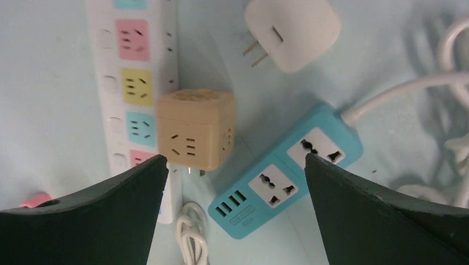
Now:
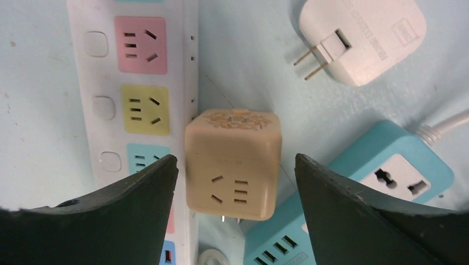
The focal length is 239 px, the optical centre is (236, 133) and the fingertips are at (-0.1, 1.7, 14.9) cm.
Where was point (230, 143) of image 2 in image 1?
[182, 111]
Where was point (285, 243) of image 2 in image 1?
[237, 197]
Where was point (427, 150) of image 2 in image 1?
[341, 126]
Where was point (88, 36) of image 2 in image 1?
[100, 33]
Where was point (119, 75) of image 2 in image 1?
[120, 62]
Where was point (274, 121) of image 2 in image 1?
[223, 98]
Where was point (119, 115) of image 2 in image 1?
[120, 90]
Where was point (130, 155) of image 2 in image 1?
[128, 120]
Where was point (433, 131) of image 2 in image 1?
[353, 112]
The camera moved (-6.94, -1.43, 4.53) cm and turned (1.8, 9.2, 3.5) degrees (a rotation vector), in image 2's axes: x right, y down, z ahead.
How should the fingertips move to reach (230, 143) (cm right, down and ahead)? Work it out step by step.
In image 1: (182, 111)
Lens distortion: small
Without the rotation = (182, 111) rotated by (-1.8, -9.2, -3.5) degrees = (139, 122)
Disparity in x = 139 - 230 = -91 px
Pixels from centre = 139 - 236 = -97 px
Depth = (focal length * move right - pixels from centre * move ahead) / disparity = (239 * (-6.94) - (-97) * 4.53) / (-91) = (-1658.66 - (-439.41)) / (-91) = -1219.25 / (-91) = 13.4 cm
Right of the camera = (x - centre x) * depth / focal length = (230 - 236) * 13.4 / 239 = -0.3 cm
Down from the camera = (y - centre y) * depth / focal length = (143 - 133) * 13.4 / 239 = 0.6 cm
Offset = (right, down, depth) - fingertips = (-0.3, 0.6, 13.4) - (-0.1, 1.7, 14.9) = (-0.2, -1.1, -1.5) cm
Would closing now pinch that exact spot? no
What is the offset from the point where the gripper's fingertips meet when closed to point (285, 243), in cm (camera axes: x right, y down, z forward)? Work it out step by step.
In image 1: (237, 197)
Lens distortion: small
Without the rotation = (237, 197) rotated by (-1.8, -9.2, -3.5) degrees = (202, 207)
Disparity in x = 202 - 285 = -83 px
Pixels from centre = 202 - 236 = -34 px
Depth = (focal length * move right - pixels from centre * move ahead) / disparity = (239 * (-6.94) - (-34) * 4.53) / (-83) = (-1658.66 - (-154.02)) / (-83) = -1504.64 / (-83) = 18.1 cm
Right of the camera = (x - centre x) * depth / focal length = (285 - 236) * 18.1 / 239 = 3.7 cm
Down from the camera = (y - centre y) * depth / focal length = (243 - 133) * 18.1 / 239 = 8.3 cm
Offset = (right, down, depth) - fingertips = (3.7, 8.3, 18.1) - (-0.1, 1.7, 14.9) = (3.8, 6.6, 3.2) cm
Would closing now pinch that exact spot? no
